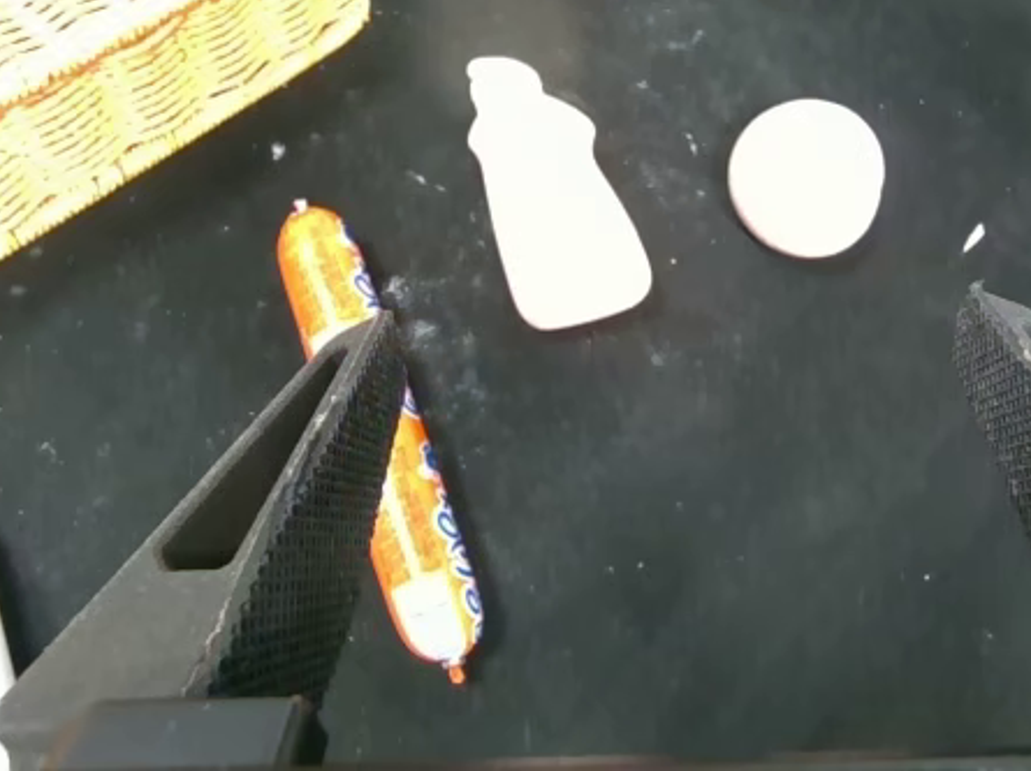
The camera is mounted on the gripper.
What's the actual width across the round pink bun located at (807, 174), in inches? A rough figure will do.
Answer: 3
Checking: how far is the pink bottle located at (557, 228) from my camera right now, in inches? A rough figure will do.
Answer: 11
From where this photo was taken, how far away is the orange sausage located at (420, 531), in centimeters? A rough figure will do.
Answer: 24
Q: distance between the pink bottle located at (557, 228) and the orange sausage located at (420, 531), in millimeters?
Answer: 122
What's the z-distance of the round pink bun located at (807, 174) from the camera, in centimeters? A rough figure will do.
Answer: 32
